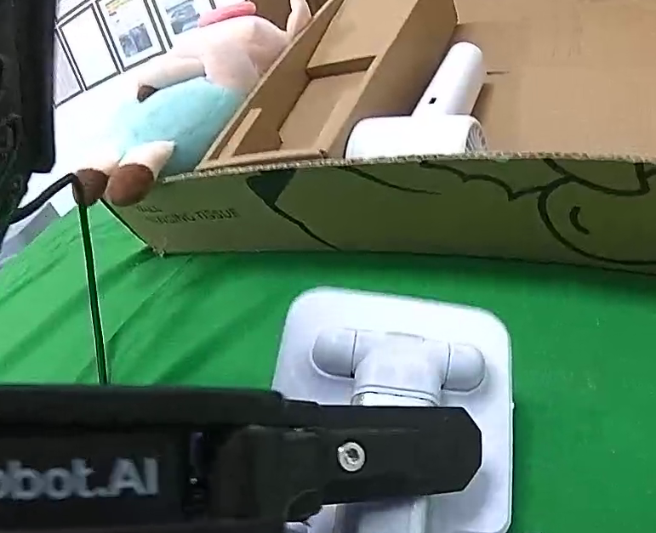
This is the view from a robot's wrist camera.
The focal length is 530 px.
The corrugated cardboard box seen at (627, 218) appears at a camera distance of 7.1 inches.
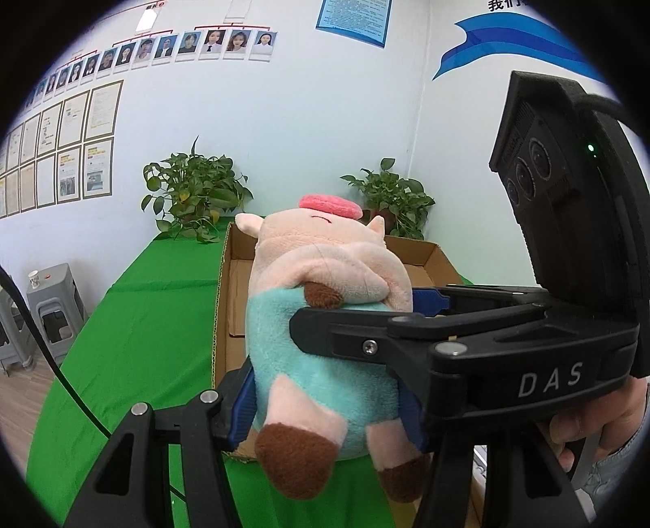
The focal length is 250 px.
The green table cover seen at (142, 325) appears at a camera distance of 14.5 inches.
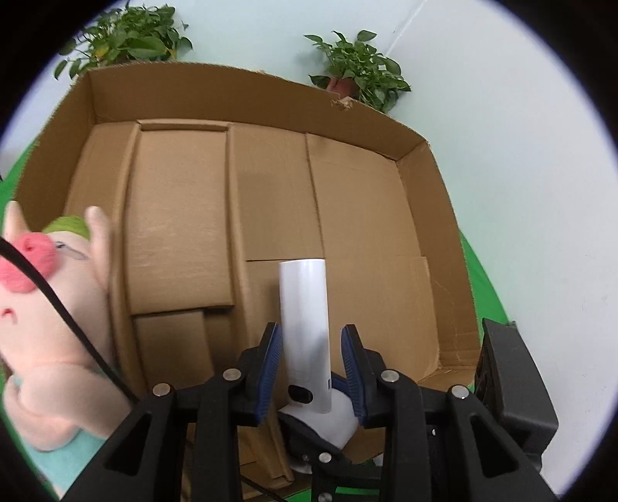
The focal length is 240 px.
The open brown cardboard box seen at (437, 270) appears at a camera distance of 11.8 inches.
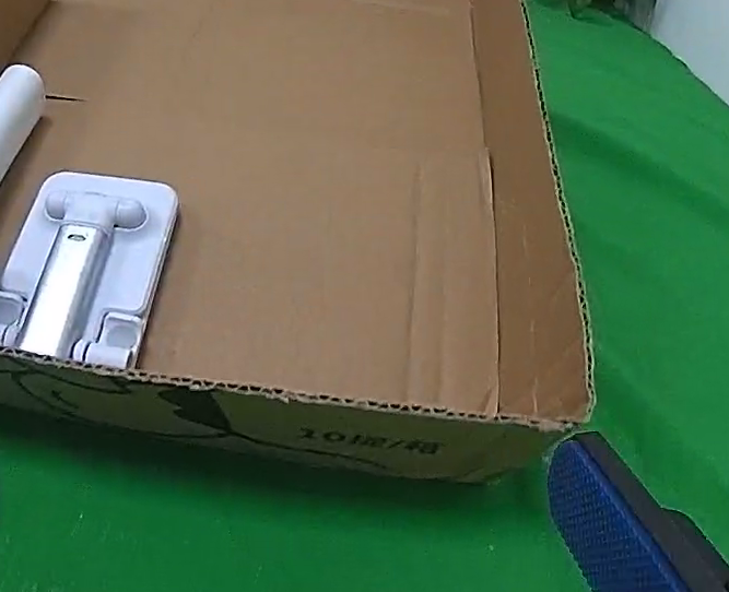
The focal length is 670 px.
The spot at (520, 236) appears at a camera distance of 10.9 inches.
